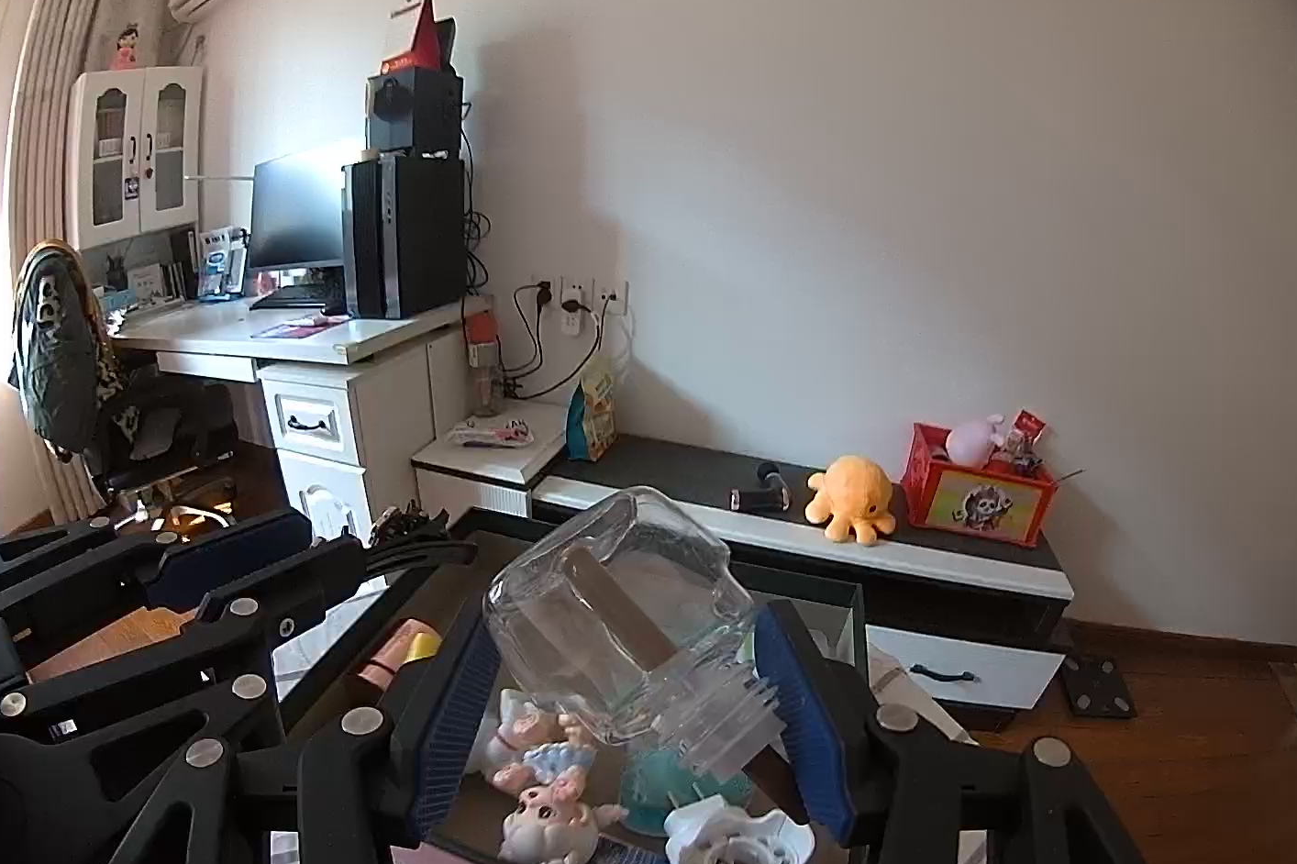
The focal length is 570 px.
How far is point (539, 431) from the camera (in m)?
1.30
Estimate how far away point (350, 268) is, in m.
1.11
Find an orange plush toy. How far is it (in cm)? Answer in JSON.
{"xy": [856, 492], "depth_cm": 103.5}
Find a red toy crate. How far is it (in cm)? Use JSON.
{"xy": [999, 505], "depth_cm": 102.0}
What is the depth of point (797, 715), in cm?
8.4
